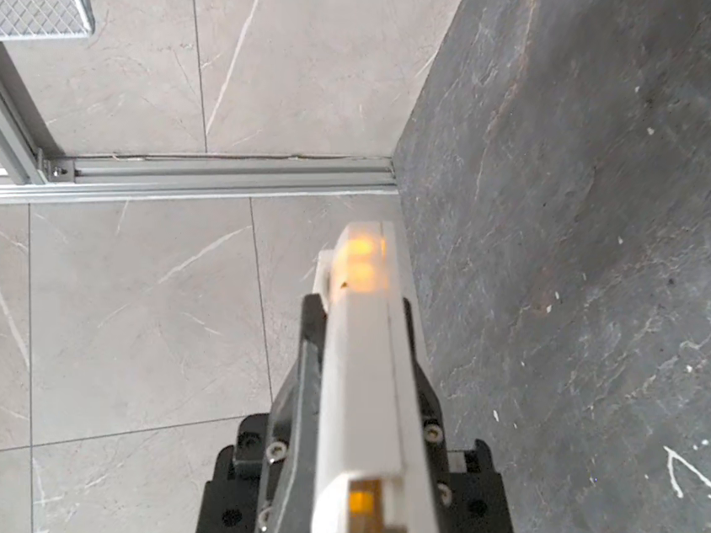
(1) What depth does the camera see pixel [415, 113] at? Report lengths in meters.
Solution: 0.637
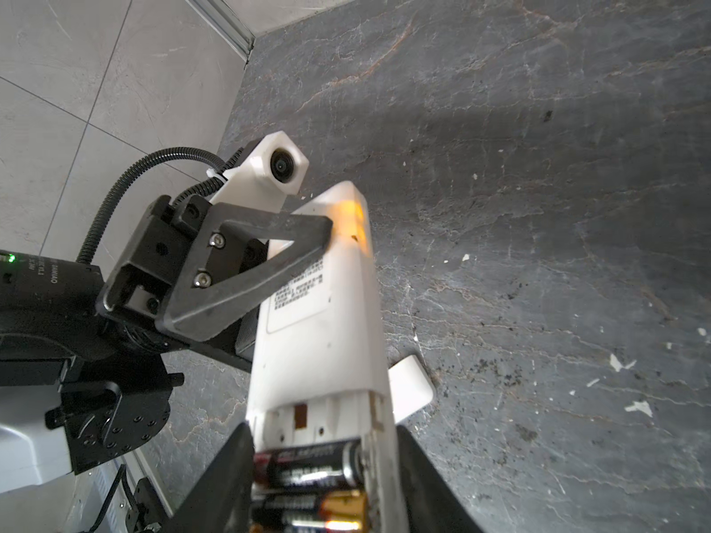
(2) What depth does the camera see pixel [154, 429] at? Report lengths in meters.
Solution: 0.212
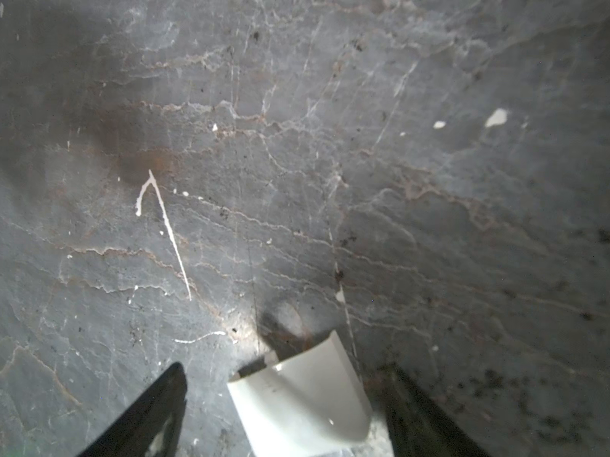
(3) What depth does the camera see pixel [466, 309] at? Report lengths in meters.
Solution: 0.092
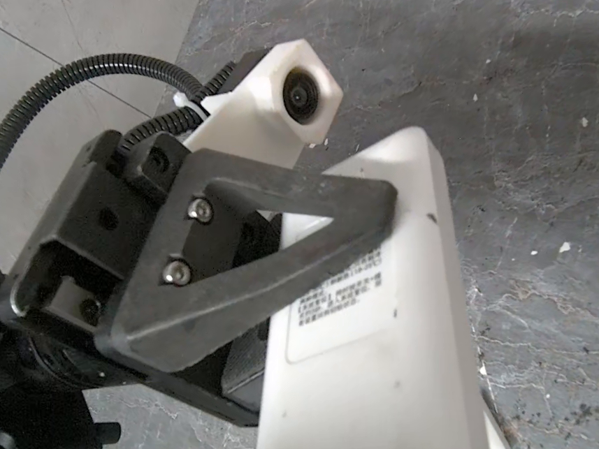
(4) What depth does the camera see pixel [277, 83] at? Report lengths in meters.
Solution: 0.196
